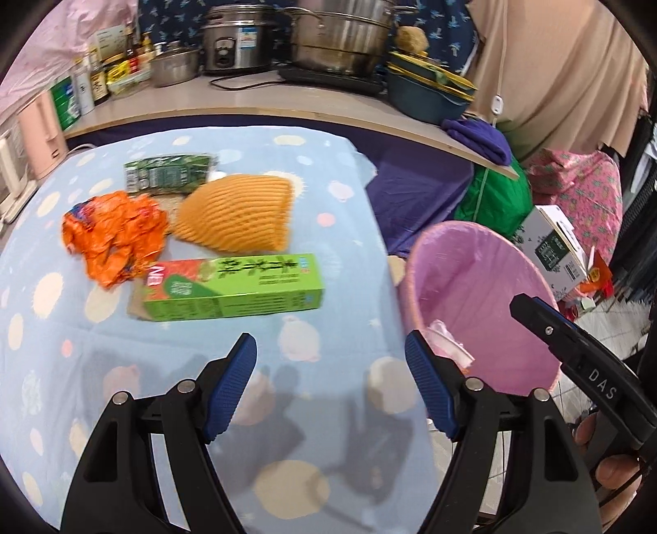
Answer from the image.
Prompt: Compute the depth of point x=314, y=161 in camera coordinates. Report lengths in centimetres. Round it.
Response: 35

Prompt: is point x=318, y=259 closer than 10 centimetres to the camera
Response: No.

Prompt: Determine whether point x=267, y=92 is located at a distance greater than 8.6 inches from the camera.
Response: Yes.

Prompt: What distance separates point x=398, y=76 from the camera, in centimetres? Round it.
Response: 44

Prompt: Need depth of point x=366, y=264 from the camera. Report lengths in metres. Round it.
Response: 0.26

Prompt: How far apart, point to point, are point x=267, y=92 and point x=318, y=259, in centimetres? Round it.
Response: 47

